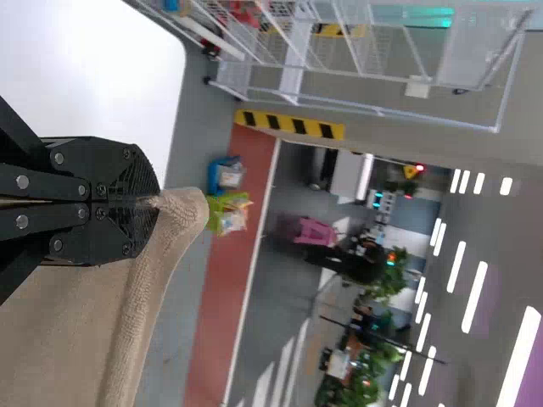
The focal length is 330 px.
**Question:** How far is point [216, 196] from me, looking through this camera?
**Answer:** 227.4 centimeters

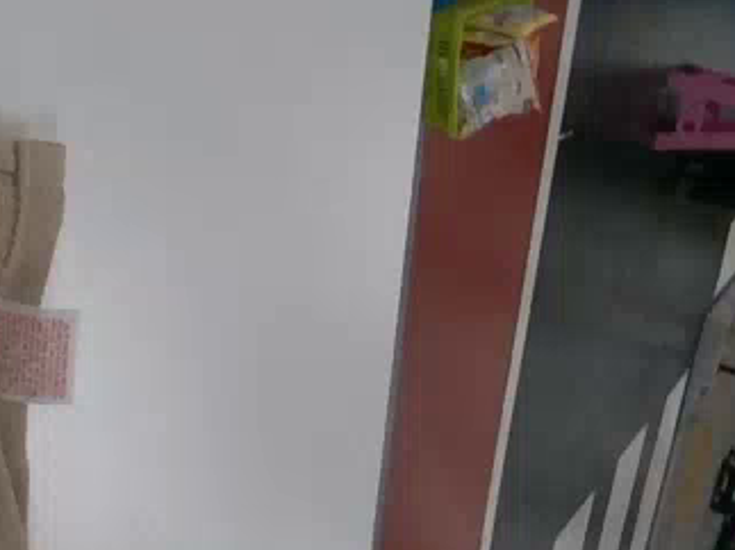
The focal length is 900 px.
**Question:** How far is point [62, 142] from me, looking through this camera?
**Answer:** 24.1 centimeters

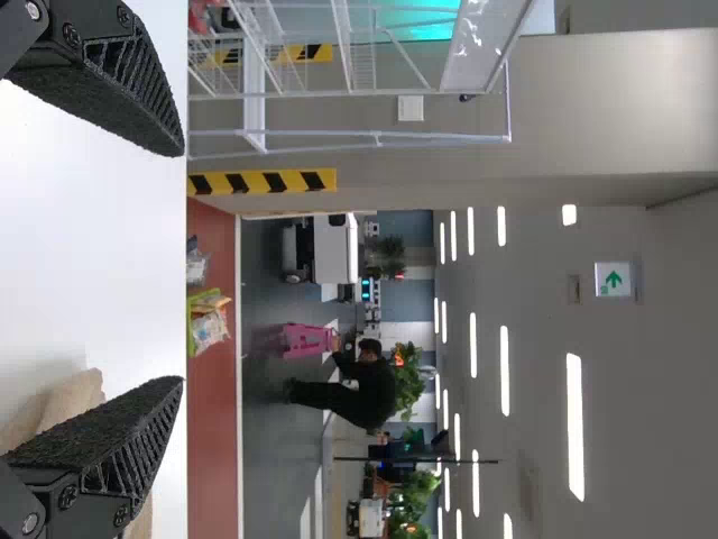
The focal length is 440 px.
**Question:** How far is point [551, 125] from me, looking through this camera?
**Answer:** 202.8 centimeters

